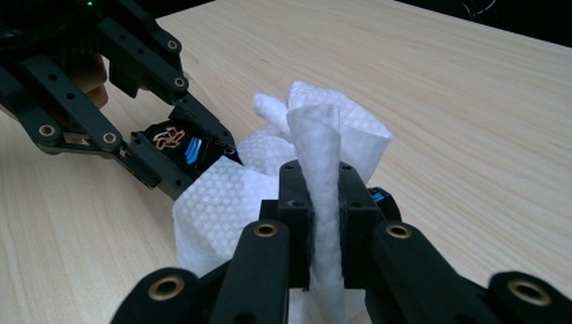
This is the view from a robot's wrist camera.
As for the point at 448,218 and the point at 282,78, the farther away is the point at 282,78.
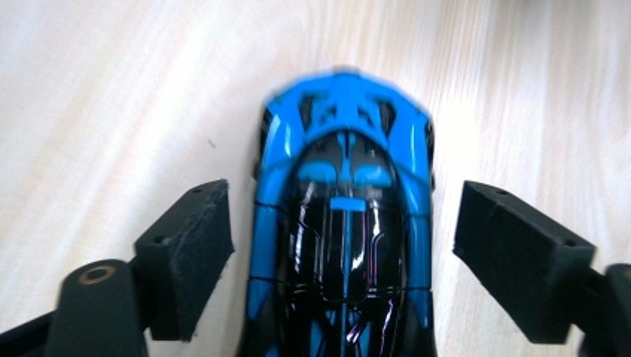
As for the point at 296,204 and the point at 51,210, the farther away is the point at 51,210.
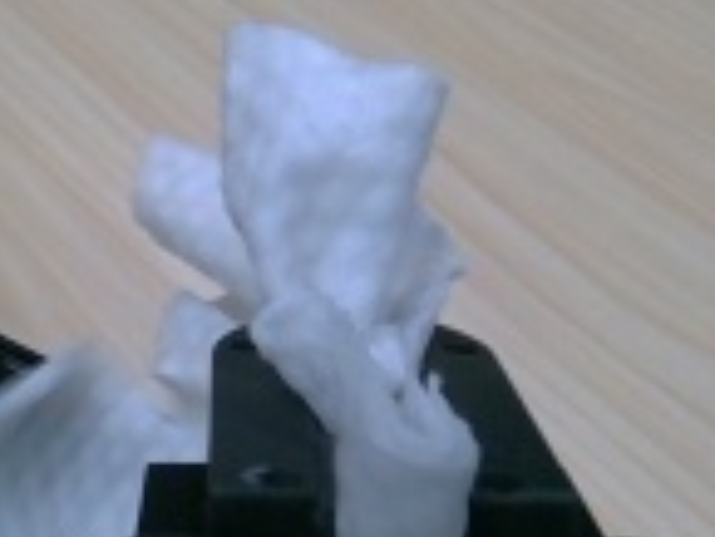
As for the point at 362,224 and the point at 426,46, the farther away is the point at 426,46.
